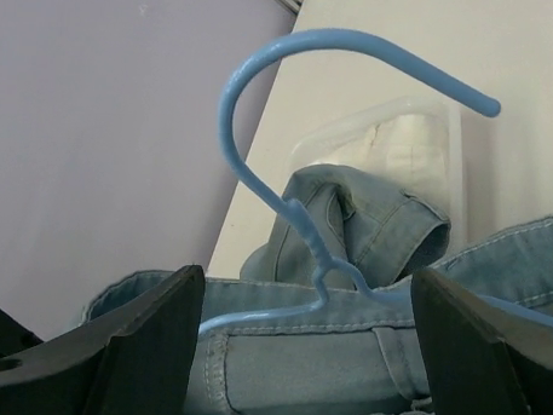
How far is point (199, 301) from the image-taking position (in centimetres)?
14.4

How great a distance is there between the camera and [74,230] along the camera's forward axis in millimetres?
782

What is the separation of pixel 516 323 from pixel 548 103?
53.5 centimetres

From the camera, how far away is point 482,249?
23.6 centimetres

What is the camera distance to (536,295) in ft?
0.718

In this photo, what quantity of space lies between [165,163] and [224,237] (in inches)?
6.81

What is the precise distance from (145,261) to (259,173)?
26.1 centimetres

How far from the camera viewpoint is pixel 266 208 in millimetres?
845

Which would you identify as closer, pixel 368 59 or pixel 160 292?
pixel 160 292

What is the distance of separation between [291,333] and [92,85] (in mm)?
662

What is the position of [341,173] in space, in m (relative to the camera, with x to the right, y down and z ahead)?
(0.068, -0.035, 0.486)

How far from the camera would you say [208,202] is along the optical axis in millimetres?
939

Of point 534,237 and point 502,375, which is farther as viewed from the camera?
point 534,237

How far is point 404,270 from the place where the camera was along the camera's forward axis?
0.450 meters

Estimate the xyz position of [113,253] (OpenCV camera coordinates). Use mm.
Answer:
(-278, 79, 828)

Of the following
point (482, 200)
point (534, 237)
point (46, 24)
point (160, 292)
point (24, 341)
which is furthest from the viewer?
point (46, 24)

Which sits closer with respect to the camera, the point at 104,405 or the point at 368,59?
the point at 104,405

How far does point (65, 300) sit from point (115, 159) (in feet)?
0.800

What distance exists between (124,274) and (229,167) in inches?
11.22

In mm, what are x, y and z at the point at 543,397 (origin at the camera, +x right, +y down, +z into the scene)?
(38, 27, 63)

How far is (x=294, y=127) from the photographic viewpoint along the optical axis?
86.4 centimetres

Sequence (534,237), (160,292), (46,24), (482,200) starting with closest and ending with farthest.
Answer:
(160,292) → (534,237) → (482,200) → (46,24)

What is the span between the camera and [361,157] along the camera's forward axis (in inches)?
22.76
